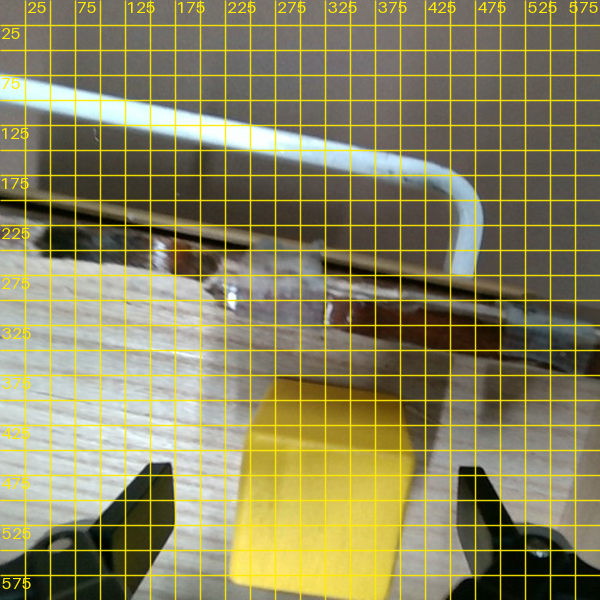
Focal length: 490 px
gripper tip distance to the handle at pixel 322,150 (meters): 0.106
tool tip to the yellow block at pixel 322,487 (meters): 0.028
